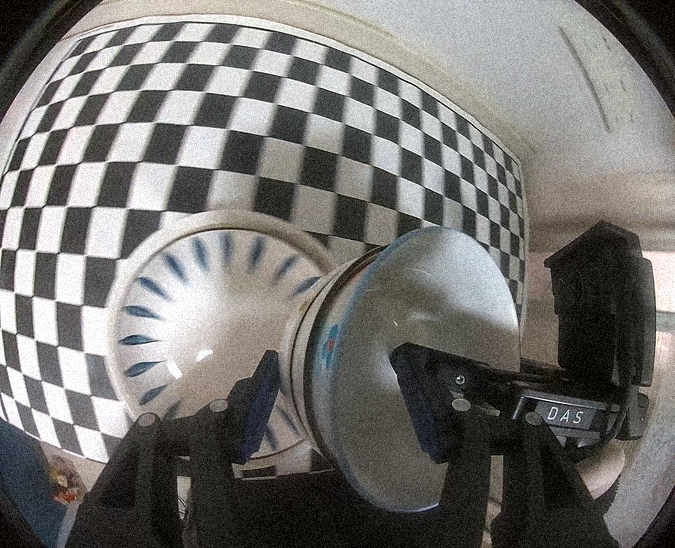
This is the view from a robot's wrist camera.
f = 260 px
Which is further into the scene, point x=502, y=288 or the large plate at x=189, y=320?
Given point x=502, y=288 and the large plate at x=189, y=320, the farther one from the lens is the large plate at x=189, y=320.
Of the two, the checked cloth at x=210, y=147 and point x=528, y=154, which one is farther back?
Measured from the camera, the farther of the checked cloth at x=210, y=147 and point x=528, y=154 is point x=528, y=154.
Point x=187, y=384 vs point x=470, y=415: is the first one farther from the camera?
yes
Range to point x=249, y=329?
Point x=249, y=329 sits 20.1 centimeters from the camera.
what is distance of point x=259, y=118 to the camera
Seen from the camera, point x=259, y=118 lies at a depth of 20.9 centimeters.
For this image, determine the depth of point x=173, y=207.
Measured from the camera, point x=173, y=207 is 18.4 centimeters away.
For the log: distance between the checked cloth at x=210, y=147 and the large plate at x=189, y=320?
The direct distance between the checked cloth at x=210, y=147 and the large plate at x=189, y=320 works out to 15.7 centimeters.
